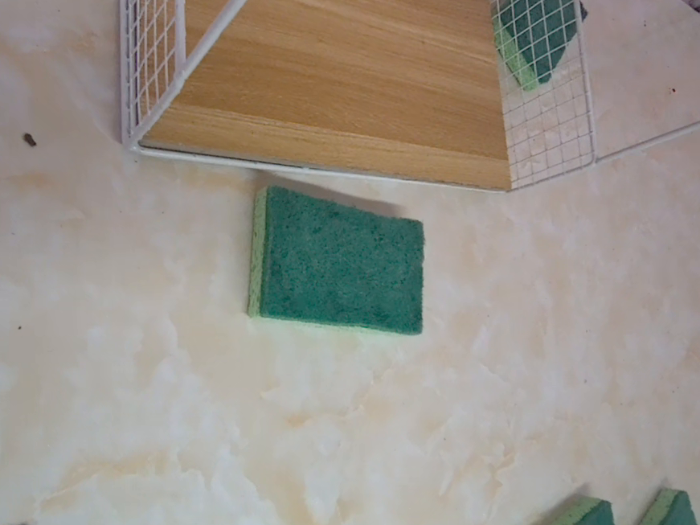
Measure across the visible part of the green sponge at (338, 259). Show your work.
Real size ≈ 6.7 cm
Edges: (331, 324), (345, 205)
Size in the image = √((345 − 331)² + (324 − 205)²) = 120 px
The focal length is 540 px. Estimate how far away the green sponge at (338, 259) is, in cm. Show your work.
Depth = focal length × real size ÷ size in the image = 540 × 6.7 ÷ 120 = 30.1 cm
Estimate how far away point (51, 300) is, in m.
0.250
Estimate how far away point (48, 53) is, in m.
0.266
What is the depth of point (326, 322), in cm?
30.5
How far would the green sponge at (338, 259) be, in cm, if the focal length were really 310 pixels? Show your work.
Depth = focal length × real size ÷ size in the image = 310 × 6.7 ÷ 120 = 17.3 cm
